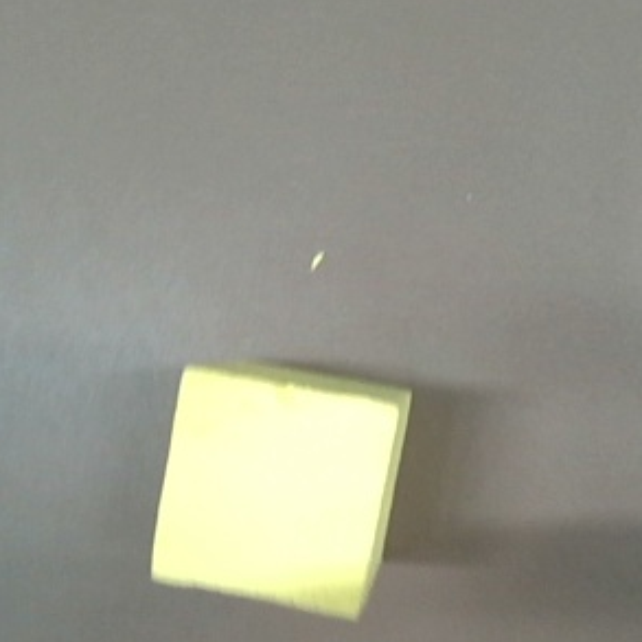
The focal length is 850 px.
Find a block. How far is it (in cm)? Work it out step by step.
Location: (281, 456)
Opposite edges: (167, 464), (389, 506)
Span in pixels = √((389 - 167)² + (506 - 464)²) = 226 px
Real span ≈ 6.1 cm
Depth = focal length · real span / span in pixels = 850 · 6.1 / 226 = 22.9 cm
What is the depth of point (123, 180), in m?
0.287
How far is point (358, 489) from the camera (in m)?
0.226
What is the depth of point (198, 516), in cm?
23.0
